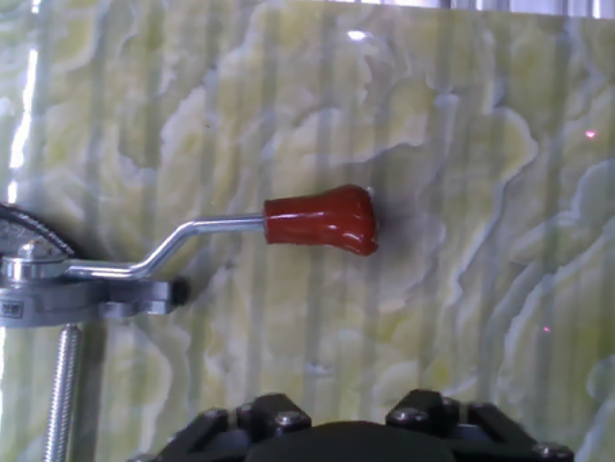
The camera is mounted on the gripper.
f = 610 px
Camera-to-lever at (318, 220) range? I'd estimate 15.2 in.
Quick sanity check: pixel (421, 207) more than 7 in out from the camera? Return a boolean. true
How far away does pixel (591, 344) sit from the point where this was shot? That's 16.1 in.
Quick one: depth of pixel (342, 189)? 15.7 in or so.
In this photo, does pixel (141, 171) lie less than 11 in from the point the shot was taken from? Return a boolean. false
